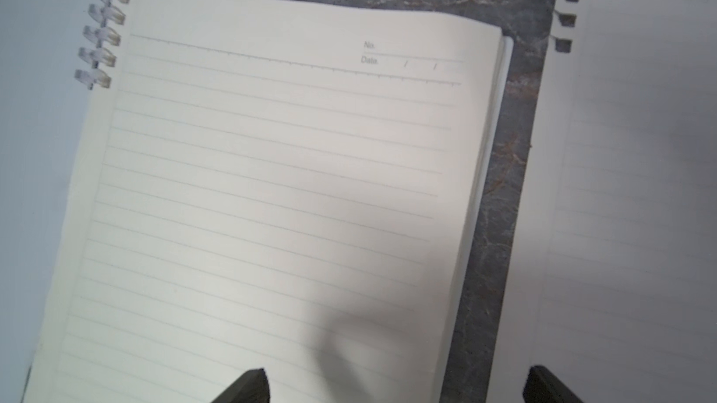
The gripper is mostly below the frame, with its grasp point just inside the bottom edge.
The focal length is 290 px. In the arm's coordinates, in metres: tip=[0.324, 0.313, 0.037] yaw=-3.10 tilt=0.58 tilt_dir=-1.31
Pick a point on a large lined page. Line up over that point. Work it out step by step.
Large lined page: pixel (275, 181)
Spot straight below the gripper: (405, 369)
Gap right in the image ≈ -0.056 m
Gap up in the image ≈ 0.072 m
Image right, in the arm's axes = (cos(yaw), sin(yaw)) = (cos(-3.10), sin(-3.10)) = (-0.999, -0.042)
Image up, in the arm's axes = (-sin(yaw), cos(yaw)) = (0.042, -0.999)
Move = gap right * image right + gap up * image up = -0.056 * (-0.999, -0.042) + 0.072 * (0.042, -0.999) = (0.059, -0.070) m
New position = tip + move = (0.324, 0.313) + (0.059, -0.070) = (0.383, 0.243) m
Length of the move = sqrt(0.059^2 + (-0.070)^2) = 0.092 m
Already lined up (within 0.02 m)? 0.092 >= 0.02, so no
